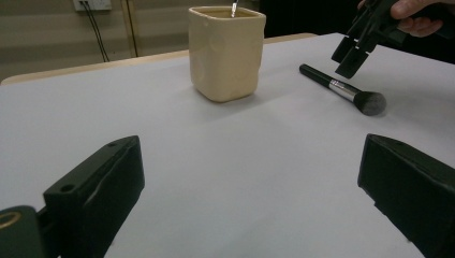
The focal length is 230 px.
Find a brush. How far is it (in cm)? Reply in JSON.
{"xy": [343, 88], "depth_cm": 34.8}
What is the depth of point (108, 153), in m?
0.076
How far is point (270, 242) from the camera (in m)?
0.166
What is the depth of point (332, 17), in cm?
121.5
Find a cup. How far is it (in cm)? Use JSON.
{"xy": [228, 51], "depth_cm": 27.6}
